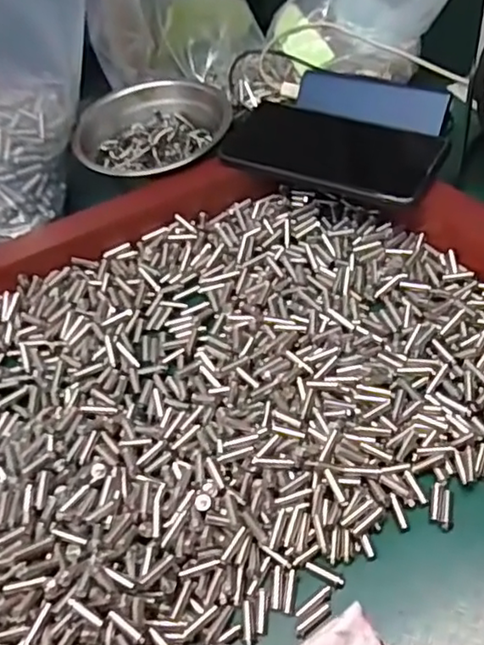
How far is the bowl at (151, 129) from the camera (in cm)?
53.0
